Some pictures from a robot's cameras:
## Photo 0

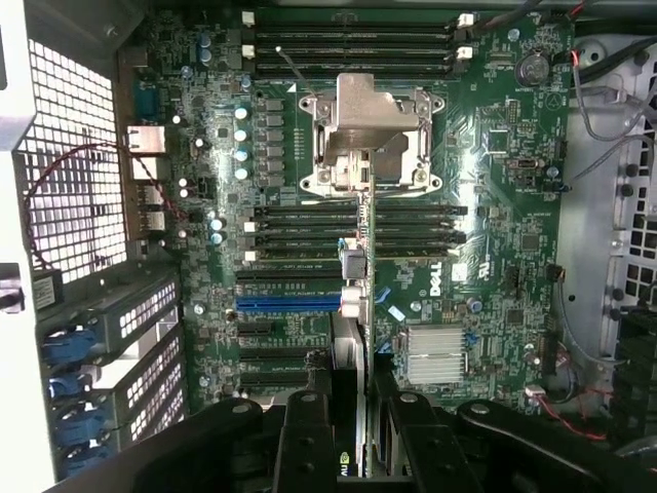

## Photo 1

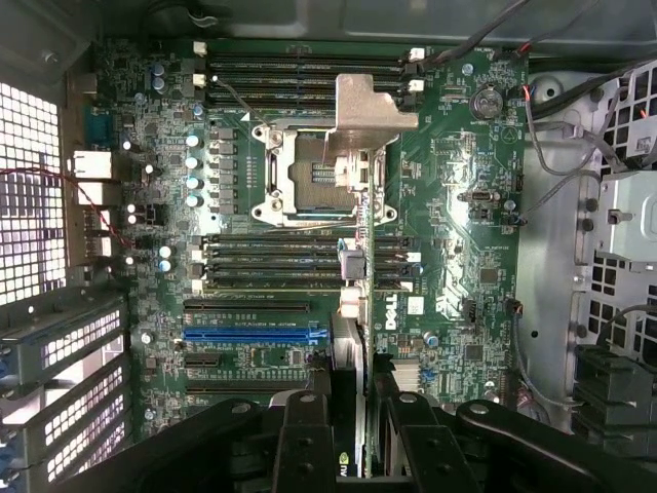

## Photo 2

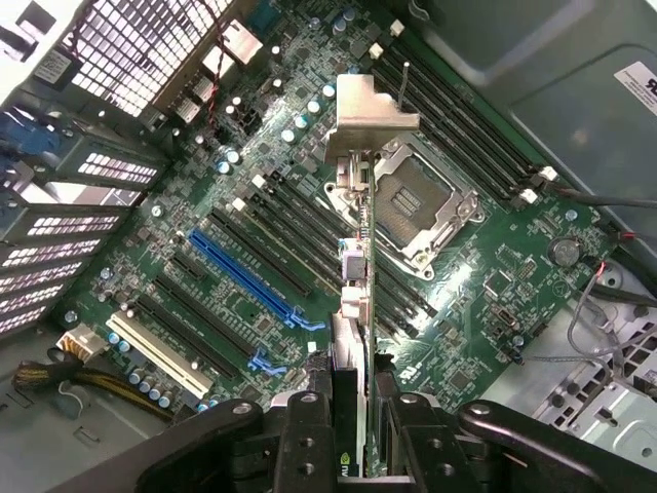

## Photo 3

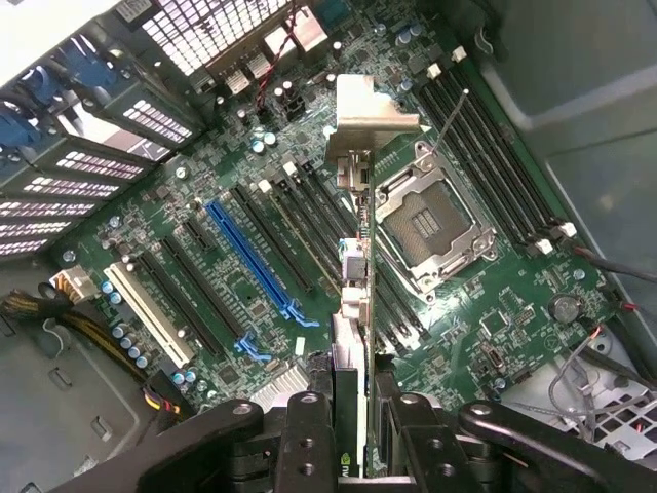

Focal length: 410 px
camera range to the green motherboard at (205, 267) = 0.290 meters
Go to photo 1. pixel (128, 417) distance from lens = 0.295 meters
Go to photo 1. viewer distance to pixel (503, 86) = 0.284 meters
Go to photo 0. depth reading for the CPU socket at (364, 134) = 0.124 meters
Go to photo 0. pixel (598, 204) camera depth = 0.315 meters
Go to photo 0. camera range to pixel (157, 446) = 0.085 meters
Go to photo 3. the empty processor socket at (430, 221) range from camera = 0.290 meters
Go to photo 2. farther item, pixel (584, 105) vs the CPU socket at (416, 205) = the CPU socket at (416, 205)
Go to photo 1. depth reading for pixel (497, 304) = 0.299 meters
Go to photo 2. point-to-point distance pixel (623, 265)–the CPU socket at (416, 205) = 0.178 meters
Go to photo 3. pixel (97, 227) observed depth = 0.285 meters
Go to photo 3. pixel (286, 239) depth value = 0.290 meters
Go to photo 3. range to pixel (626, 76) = 0.185 meters
